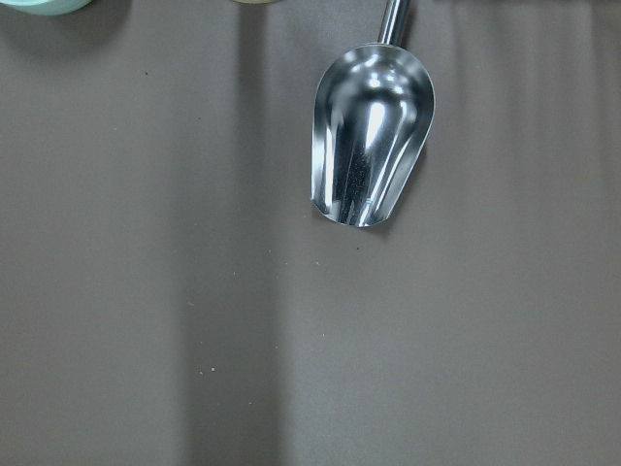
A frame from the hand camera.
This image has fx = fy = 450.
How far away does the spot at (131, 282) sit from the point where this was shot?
Roughly 40.5 cm

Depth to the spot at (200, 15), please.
Roughly 41.5 cm

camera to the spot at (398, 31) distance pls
Roughly 36.0 cm

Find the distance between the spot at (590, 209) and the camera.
Roughly 39.0 cm

